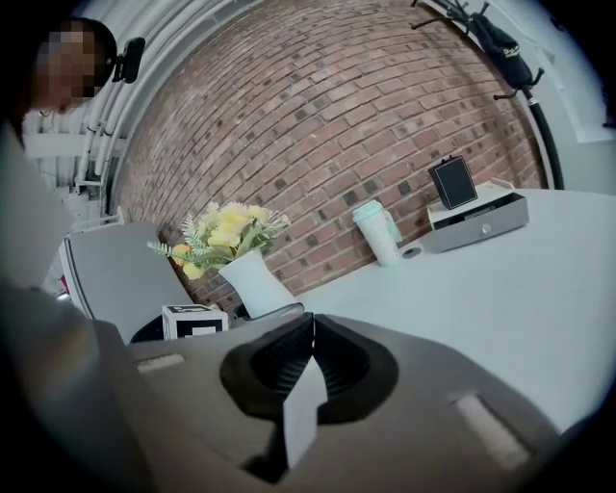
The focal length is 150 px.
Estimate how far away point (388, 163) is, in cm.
42.3
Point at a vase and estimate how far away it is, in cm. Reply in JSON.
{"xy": [262, 293], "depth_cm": 22.2}
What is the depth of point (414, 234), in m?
0.460
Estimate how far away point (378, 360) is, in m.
0.048
